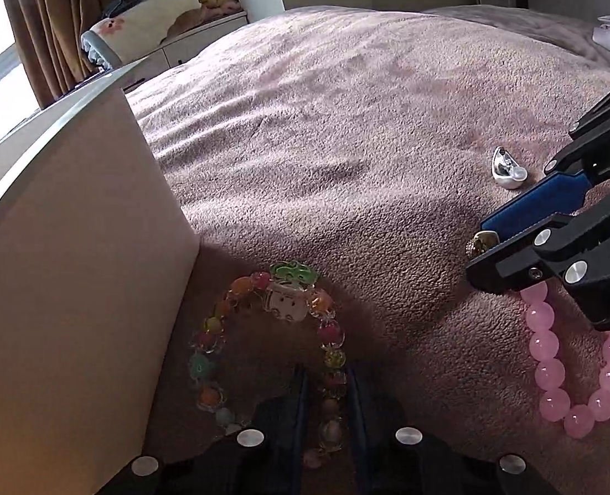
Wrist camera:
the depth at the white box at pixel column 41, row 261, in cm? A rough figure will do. 7
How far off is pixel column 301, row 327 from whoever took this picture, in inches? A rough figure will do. 5
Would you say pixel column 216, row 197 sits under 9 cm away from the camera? no
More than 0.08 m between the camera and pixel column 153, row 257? yes
